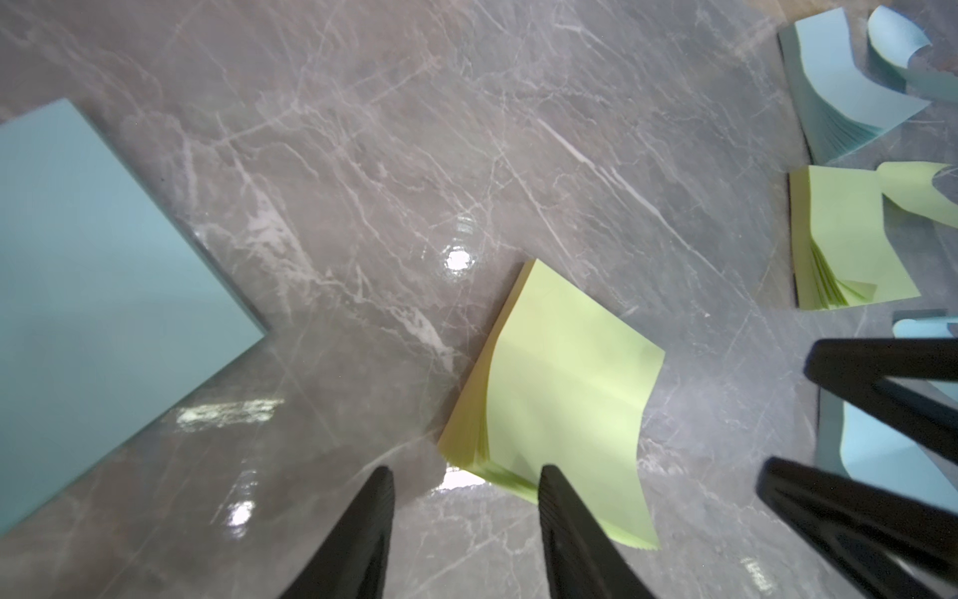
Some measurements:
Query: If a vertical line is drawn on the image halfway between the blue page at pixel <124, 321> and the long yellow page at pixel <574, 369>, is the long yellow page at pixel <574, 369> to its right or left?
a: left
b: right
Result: b
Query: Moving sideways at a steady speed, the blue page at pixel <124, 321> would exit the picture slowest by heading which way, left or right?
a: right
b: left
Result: a
